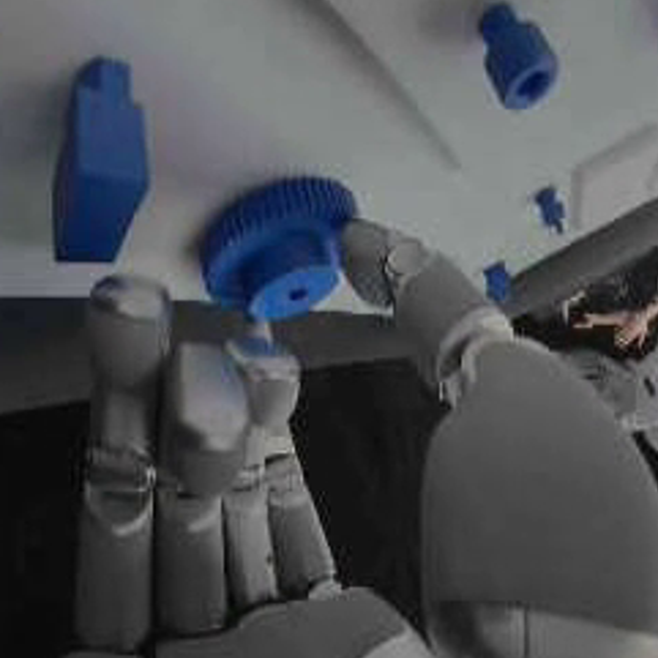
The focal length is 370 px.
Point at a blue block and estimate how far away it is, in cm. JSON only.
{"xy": [102, 159], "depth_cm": 4.5}
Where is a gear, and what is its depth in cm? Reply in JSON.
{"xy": [277, 241], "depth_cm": 11.3}
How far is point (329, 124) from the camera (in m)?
0.09
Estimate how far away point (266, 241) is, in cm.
11.2
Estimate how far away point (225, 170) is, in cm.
9.3
